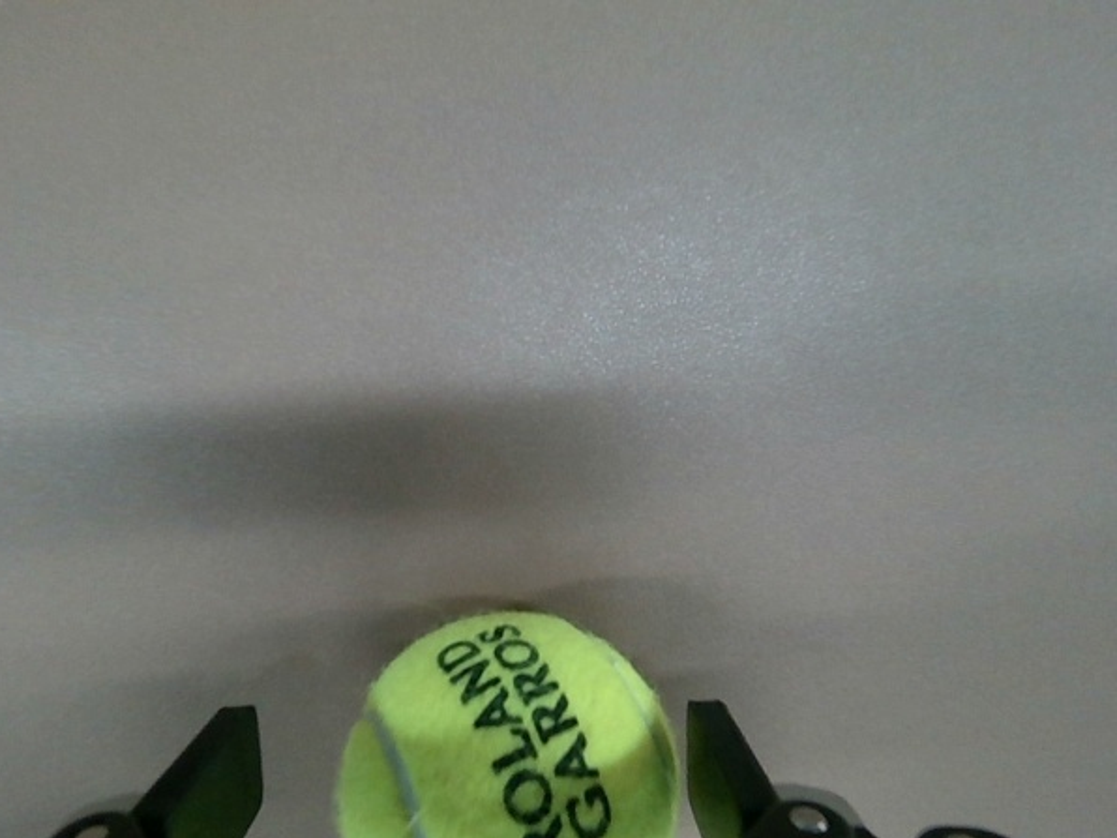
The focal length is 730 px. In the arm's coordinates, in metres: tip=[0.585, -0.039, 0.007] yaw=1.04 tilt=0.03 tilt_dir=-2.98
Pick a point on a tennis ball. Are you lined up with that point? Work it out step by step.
Tennis ball: pixel (512, 758)
Spot straight below the gripper: (473, 716)
Error right in the picture: about 0.010 m
Error up in the picture: about 0.011 m, ignoring height (the point only appears below the landing spot because of the viewpoint)
Picture right, in the arm's axes = (cos(yaw), sin(yaw)) = (cos(1.04), sin(1.04)) = (0.506, 0.862)
Picture up, in the arm's axes = (-sin(yaw), cos(yaw)) = (-0.862, 0.506)
Move = error right * picture right + error up * picture up = 0.010 * (0.506, 0.862) + 0.011 * (-0.862, 0.506) = (-0.004, 0.014) m
Goal = tip + move = (0.585, -0.039) + (-0.004, 0.014) = (0.581, -0.025) m
Distance to move = sqrt((-0.004)^2 + 0.014^2) = 0.015 m
Lined up (within 0.02 m)? 0.015 < 0.02, so yes
